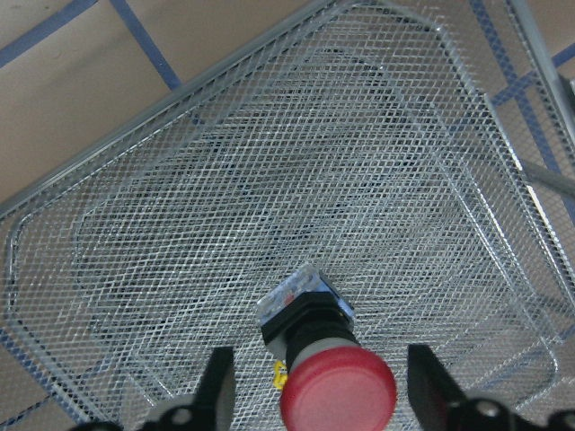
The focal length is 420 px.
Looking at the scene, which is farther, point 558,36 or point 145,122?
point 558,36

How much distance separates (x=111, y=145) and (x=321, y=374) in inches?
5.78

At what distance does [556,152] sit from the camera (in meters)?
0.364

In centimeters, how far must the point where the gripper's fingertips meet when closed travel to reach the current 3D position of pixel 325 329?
5.1

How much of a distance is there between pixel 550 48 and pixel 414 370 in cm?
33.4

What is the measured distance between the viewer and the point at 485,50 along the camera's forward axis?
34.2 cm

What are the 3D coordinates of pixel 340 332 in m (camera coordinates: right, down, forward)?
(0.025, 0.058, 0.208)

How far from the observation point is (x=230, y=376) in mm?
142

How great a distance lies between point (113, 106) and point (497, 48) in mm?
312

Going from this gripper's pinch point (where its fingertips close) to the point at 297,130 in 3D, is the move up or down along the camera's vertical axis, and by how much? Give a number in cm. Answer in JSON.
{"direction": "up", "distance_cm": 11.6}

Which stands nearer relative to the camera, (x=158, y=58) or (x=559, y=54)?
(x=158, y=58)

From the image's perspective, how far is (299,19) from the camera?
0.205m

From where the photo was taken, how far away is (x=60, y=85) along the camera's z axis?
1.029ft

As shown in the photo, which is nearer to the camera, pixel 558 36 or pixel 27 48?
pixel 27 48

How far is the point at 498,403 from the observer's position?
0.109 m

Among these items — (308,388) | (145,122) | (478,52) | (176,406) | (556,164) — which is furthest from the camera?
(556,164)

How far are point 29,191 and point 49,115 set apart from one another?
13.4cm

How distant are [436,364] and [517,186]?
0.455ft

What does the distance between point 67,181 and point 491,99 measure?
323 millimetres

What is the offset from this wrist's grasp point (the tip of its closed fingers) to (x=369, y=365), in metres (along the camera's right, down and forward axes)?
(0.022, 0.006, 0.017)

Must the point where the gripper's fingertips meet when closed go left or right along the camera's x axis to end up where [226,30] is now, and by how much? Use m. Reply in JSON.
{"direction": "left", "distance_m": 0.059}

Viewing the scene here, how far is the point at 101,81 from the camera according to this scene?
1.038ft

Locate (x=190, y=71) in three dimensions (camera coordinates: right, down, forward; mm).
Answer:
(-76, -111, 321)

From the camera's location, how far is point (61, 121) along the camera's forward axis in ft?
1.046

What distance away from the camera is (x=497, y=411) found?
0.344 ft

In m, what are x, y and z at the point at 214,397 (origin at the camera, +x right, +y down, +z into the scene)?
(-0.021, 0.051, 0.118)

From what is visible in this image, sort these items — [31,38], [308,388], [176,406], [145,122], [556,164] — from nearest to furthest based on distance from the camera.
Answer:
[176,406]
[308,388]
[145,122]
[31,38]
[556,164]
